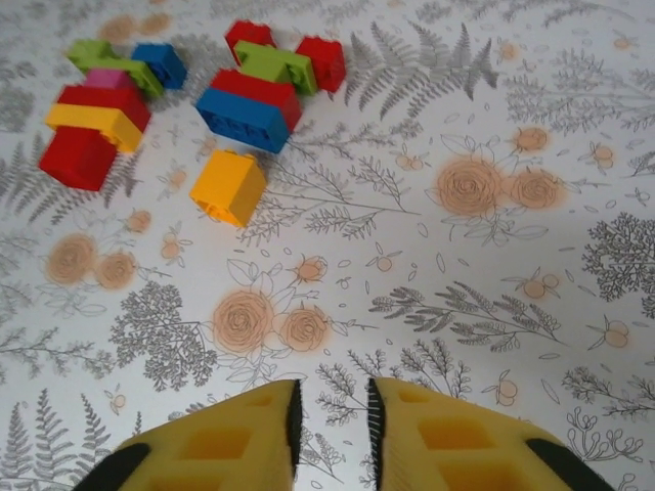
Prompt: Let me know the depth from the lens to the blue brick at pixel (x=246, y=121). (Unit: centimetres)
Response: 27.6 cm

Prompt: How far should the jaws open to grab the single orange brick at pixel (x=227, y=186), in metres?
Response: 0.042 m

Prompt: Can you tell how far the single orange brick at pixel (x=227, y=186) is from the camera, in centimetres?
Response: 26.0 cm

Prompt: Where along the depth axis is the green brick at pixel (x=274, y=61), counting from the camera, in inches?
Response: 11.6 in

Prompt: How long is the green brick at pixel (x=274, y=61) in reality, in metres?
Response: 0.066 m

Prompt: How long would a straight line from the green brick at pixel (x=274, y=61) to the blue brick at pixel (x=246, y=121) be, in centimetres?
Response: 5.5 cm

